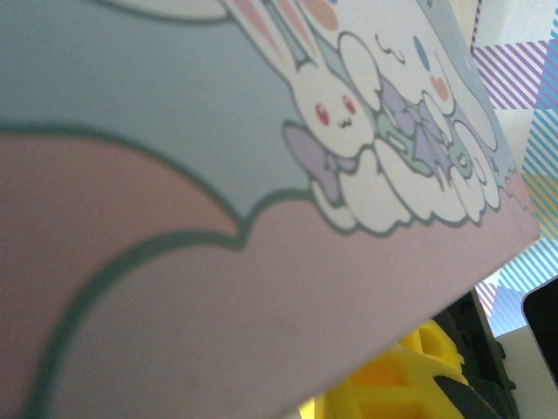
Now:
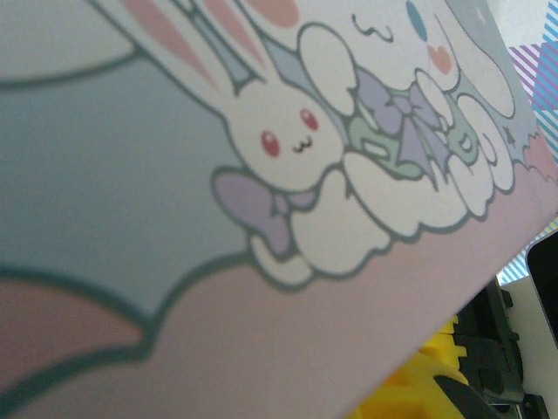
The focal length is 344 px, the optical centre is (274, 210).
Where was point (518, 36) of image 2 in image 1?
[526, 31]
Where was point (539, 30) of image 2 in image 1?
[548, 26]
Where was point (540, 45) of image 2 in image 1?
[548, 42]
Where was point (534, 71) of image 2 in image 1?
[540, 68]
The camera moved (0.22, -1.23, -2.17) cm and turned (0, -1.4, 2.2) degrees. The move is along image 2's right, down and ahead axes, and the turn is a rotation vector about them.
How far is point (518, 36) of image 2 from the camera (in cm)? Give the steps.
Match in image 1: (526, 31)
Lens distortion: small
Corrected for the turn = (526, 31) rotated by (0, 1.4, -2.2) degrees = (532, 18)
Disparity in y = 18 − 36 = -18 px
Pixels from centre = 18 − 210 = -192 px
Depth = (focal length × move down − pixels from centre × move ahead) / disparity = (344 × (-1.23) − (-192) × (-2.17)) / (-18) = (-423.12 − 416.64) / (-18) = -839.76 / (-18) = 46.7 cm
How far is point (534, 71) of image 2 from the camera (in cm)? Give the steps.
Match in image 1: (540, 68)
Lens distortion: small
Corrected for the turn = (540, 68) rotated by (0, 1.4, -2.2) degrees = (548, 55)
Disparity in y = 55 − 71 = -16 px
Pixels from centre = 55 − 210 = -155 px
Depth = (focal length × move down − pixels from centre × move ahead) / disparity = (344 × (-1.23) − (-155) × (-2.17)) / (-16) = (-423.12 − 336.35) / (-16) = -759.47 / (-16) = 47.5 cm
